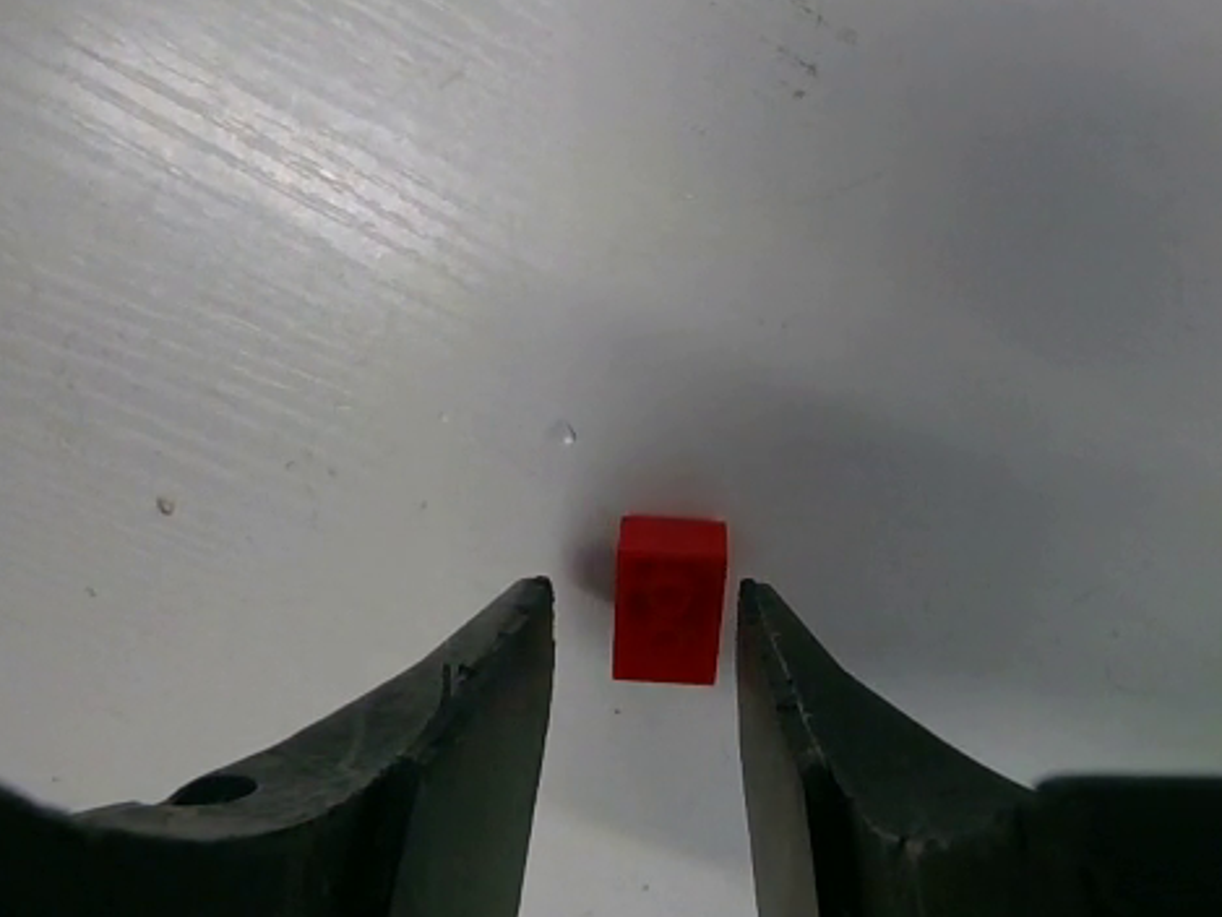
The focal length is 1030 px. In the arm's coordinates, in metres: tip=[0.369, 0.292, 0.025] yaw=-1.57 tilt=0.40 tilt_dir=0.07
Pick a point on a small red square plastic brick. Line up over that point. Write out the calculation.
Small red square plastic brick: at (670, 561)
Spot straight below the gripper: (642, 595)
Error right in the image ≈ 0.004 m
Error up in the image ≈ 0.006 m
Image right, in the arm's axes = (cos(yaw), sin(yaw)) = (cos(-1.57), sin(-1.57)) = (0.001, -1.000)
Image up, in the arm's axes = (-sin(yaw), cos(yaw)) = (1.000, 0.001)
Move = error right × image right + error up × image up = 0.004 × (0.001, -1.000) + 0.006 × (1.000, 0.001) = (0.006, -0.004) m
Goal = tip + move = (0.369, 0.292) + (0.006, -0.004) = (0.375, 0.288) m
Length of the move = √(0.006² + (-0.004)²) = 0.007 m
Lined up before the move (within 0.02 m)? 0.007 < 0.02, so yes
